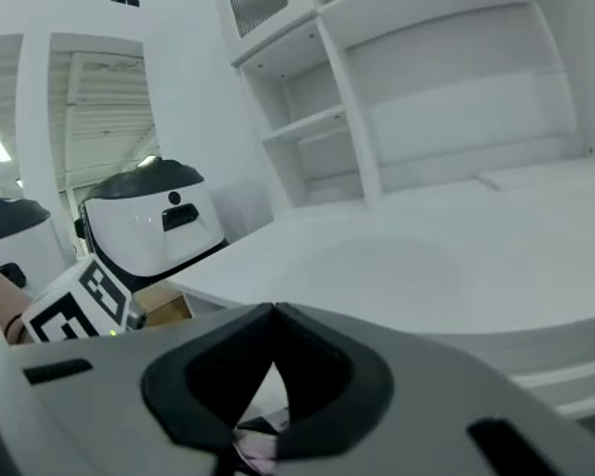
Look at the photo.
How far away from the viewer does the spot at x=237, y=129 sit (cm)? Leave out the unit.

84.4

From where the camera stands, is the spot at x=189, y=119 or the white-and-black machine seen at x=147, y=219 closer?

white-and-black machine seen at x=147, y=219

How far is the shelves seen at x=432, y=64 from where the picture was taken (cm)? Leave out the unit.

42.5

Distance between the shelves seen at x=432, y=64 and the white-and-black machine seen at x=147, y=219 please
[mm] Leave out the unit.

1043

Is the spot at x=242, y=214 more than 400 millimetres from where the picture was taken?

yep

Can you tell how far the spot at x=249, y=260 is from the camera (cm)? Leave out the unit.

36.6

